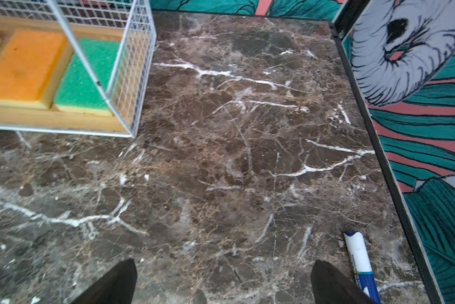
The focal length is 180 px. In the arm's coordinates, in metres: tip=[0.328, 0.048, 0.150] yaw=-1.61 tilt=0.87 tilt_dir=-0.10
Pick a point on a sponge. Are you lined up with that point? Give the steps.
Sponge: pixel (22, 83)
Spot straight below the gripper: (211, 259)
Error right in the image ≈ -0.256 m
Error up in the image ≈ 0.202 m
Image right, in the arm's axes = (cos(yaw), sin(yaw)) = (cos(-1.61), sin(-1.61)) = (-0.039, -0.999)
Image up, in the arm's axes = (-sin(yaw), cos(yaw)) = (0.999, -0.039)
Move = error right × image right + error up × image up = -0.256 × (-0.039, -0.999) + 0.202 × (0.999, -0.039) = (0.212, 0.248) m
New position = tip + move = (0.328, 0.048) + (0.212, 0.248) = (0.540, 0.296) m
Distance to move = √(0.212² + 0.248²) = 0.326 m
Lined up (within 0.02 m)? 0.326 ≥ 0.02, so no
